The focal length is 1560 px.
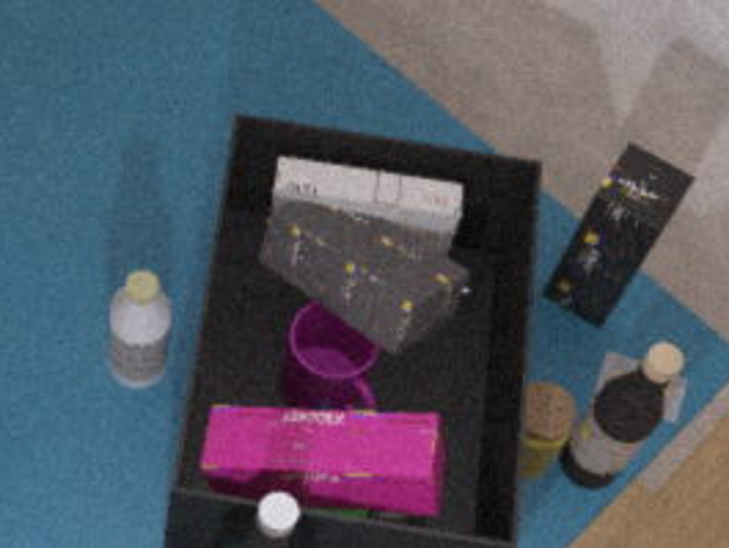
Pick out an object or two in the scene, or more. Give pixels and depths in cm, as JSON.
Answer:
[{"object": "mug", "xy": [325, 353], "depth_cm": 159.3}, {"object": "box", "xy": [617, 235], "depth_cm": 153.4}]

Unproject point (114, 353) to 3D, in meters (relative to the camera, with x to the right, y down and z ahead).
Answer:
(-0.243, 0.077, 1.507)

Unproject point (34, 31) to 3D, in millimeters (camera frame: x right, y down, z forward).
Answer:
(-370, -273, 1745)

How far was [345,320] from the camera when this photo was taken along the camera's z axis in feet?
4.88

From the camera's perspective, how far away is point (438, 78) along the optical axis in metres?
2.09

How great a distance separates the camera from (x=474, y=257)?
5.517ft

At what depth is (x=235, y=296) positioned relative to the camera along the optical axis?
1.61 metres

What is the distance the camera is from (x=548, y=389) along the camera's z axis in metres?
1.50

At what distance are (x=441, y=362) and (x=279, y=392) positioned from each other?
17.2cm

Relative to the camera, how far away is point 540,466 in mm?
1533

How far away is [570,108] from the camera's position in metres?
1.94

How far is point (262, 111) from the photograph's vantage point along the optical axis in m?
1.74
